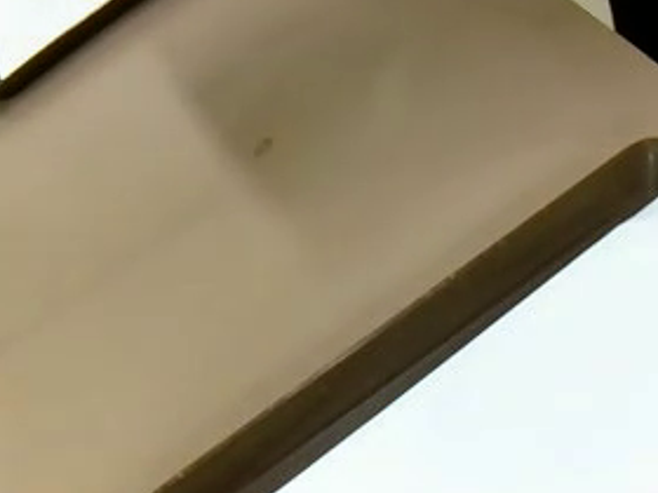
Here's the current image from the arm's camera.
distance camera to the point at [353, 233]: 537 mm
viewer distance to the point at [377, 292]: 508 mm
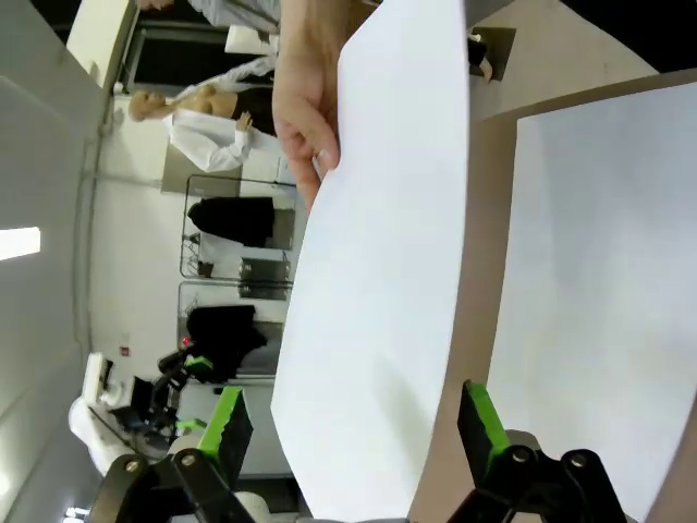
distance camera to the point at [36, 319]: 2641 mm
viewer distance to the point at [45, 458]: 2536 mm
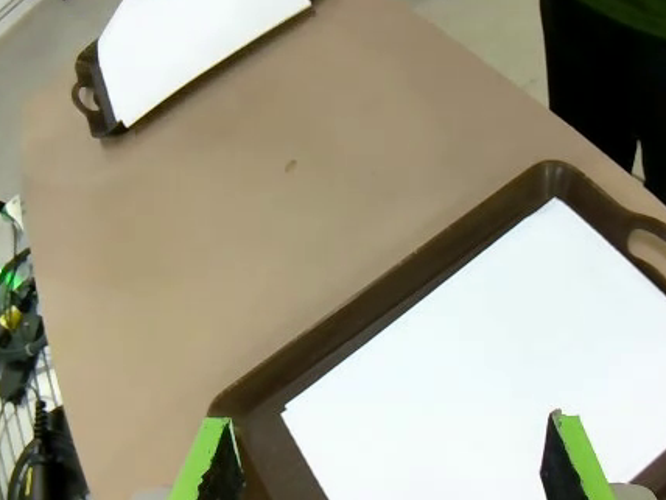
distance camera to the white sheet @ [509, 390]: 400 mm
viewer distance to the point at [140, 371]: 545 mm
